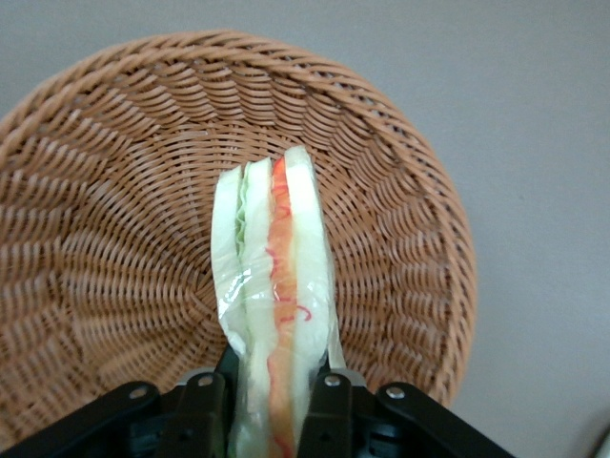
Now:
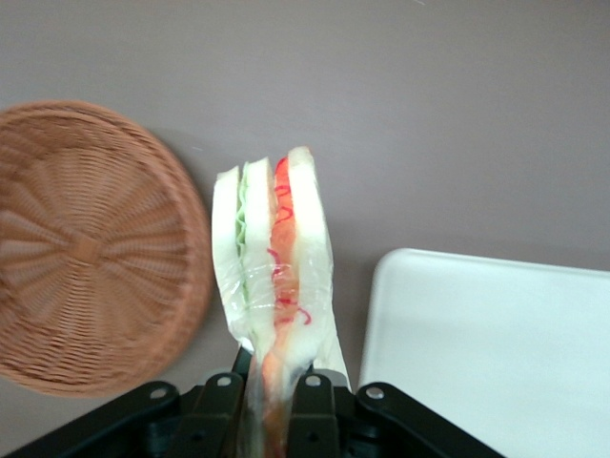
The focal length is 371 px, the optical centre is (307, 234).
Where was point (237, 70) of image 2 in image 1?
[538, 105]
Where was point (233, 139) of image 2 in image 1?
[495, 200]
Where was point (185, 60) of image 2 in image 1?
[472, 61]
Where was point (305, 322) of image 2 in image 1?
moved
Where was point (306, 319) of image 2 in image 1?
moved
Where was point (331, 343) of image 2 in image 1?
moved
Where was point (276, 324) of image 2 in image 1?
moved
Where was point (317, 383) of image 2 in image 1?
on the gripper
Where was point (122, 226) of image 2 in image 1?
hidden
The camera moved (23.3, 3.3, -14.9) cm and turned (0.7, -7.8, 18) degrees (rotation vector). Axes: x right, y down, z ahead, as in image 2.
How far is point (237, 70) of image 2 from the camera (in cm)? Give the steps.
In image 1: (538, 105)
Lens distortion: small
Corrected for the turn = (538, 105) rotated by (-0.7, 7.8, -18) degrees = (555, 19)
Parallax in x = 555 - 237 = 318 px
Pixels from centre = 555 - 307 = 248 px
Depth = (focal length * move right - pixels from centre * move ahead) / parallax = (371 * 23.3 - 248 * (-14.9)) / 318 = (8644.3 - (-3695.2)) / 318 = 12339.5 / 318 = 38.8 cm
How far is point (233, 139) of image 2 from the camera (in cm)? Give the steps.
In image 1: (495, 200)
Lens distortion: small
Corrected for the turn = (495, 200) rotated by (-0.7, 7.8, -18) degrees = (541, 133)
Parallax in x = 541 - 233 = 308 px
Pixels from centre = 541 - 307 = 234 px
Depth = (focal length * move right - pixels from centre * move ahead) / parallax = (371 * 23.3 - 234 * (-14.9)) / 308 = (8644.3 - (-3486.6)) / 308 = 12130.9 / 308 = 39.4 cm
